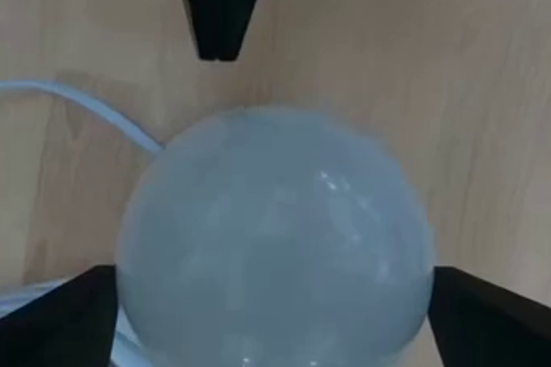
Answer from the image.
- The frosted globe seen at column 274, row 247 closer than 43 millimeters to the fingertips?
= yep
